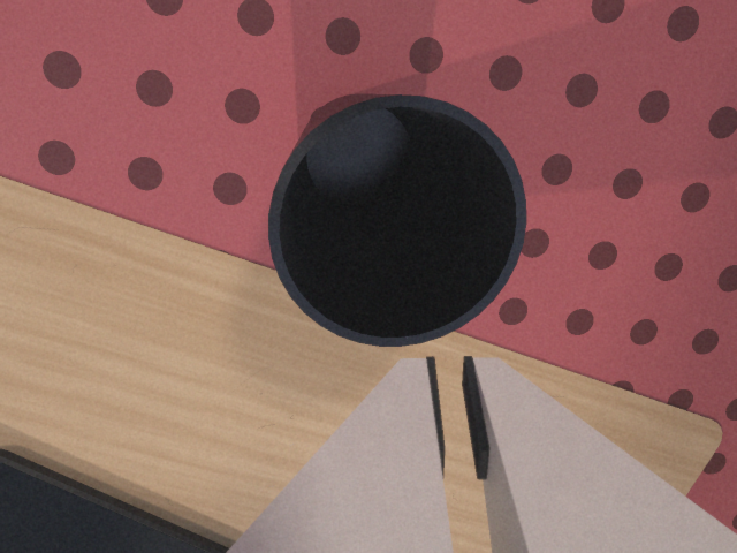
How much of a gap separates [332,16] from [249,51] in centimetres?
3.5

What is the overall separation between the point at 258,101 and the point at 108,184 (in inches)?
2.77

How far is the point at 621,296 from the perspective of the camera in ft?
1.062

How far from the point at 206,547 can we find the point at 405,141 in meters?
0.222

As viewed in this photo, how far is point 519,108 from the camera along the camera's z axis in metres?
0.286

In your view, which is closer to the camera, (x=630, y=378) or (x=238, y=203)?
(x=238, y=203)

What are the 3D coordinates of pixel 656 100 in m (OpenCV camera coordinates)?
(0.124, -0.076, 0.291)

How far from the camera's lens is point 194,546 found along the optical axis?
33.5 centimetres

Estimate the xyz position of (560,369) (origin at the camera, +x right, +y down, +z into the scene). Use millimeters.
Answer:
(94, 46, 333)

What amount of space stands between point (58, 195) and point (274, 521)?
0.243 m

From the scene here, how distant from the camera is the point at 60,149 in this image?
10.61 inches

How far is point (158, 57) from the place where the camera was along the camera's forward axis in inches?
10.30

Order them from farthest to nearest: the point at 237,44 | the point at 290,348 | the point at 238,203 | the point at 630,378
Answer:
1. the point at 630,378
2. the point at 290,348
3. the point at 238,203
4. the point at 237,44

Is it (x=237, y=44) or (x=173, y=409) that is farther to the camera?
(x=173, y=409)

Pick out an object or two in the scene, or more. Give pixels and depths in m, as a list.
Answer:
- cup [396, 219]: 0.269 m

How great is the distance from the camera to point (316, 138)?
17.3 centimetres

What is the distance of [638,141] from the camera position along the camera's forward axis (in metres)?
0.297

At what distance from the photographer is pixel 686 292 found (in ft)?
1.073
